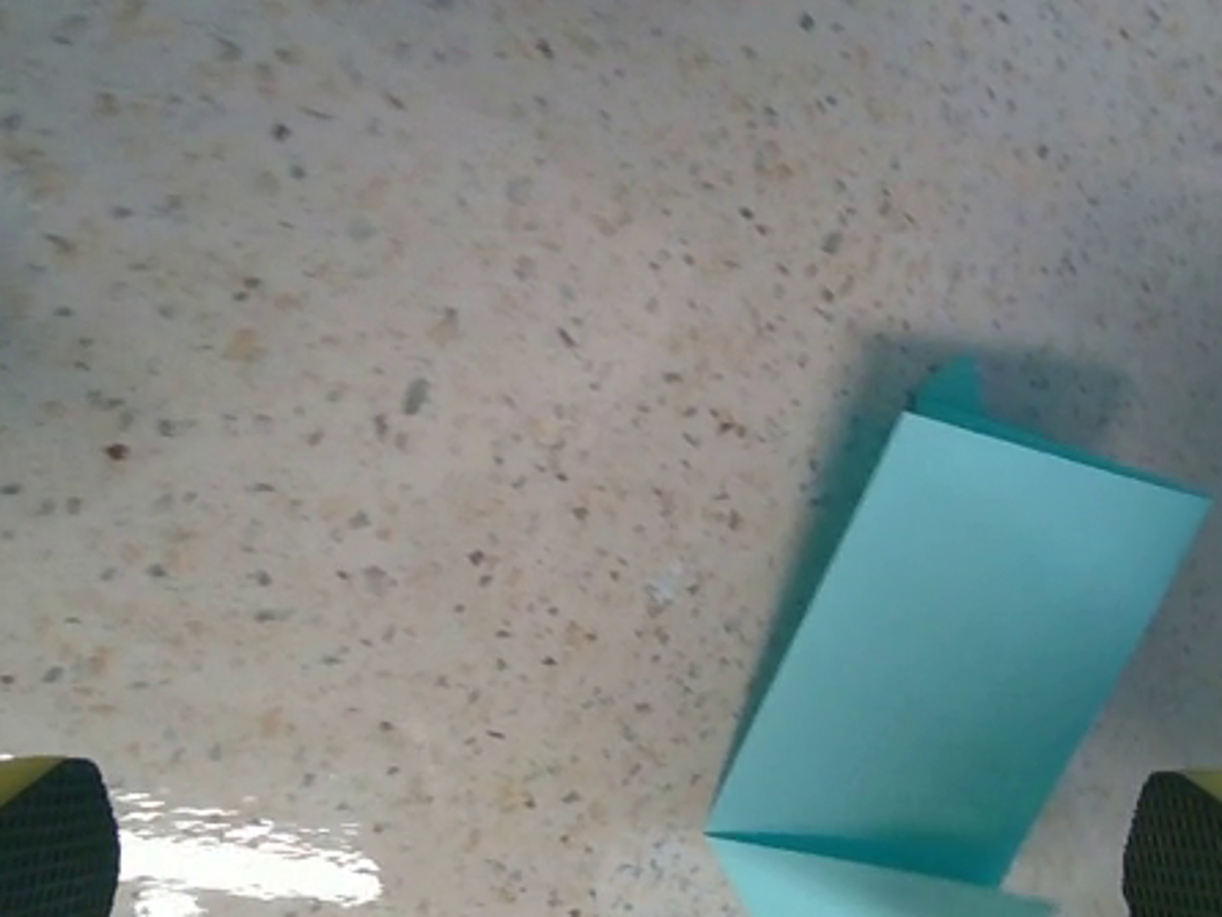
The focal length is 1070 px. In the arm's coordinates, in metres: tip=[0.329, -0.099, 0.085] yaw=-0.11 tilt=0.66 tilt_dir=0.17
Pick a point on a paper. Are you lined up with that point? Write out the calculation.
Paper: pixel (1003, 566)
Going straight down, the gripper lands at: (302, 534)
Offset right in the image ≈ 0.134 m
Offset up in the image ≈ -0.032 m
Image right, in the arm's axes = (cos(yaw), sin(yaw)) = (cos(-0.11), sin(-0.11)) = (0.994, -0.110)
Image up, in the arm's axes = (-sin(yaw), cos(yaw)) = (0.110, 0.994)
Move = offset right × image right + offset up × image up = 0.134 × (0.994, -0.110) + (-0.032) × (0.110, 0.994) = (0.130, -0.047) m
Target = tip + move = (0.329, -0.099) + (0.130, -0.047) = (0.459, -0.146) m
Length of the move = √(0.130² + (-0.047)²) = 0.138 m
Lined up (within 0.02 m)? 0.138 ≥ 0.02, so no
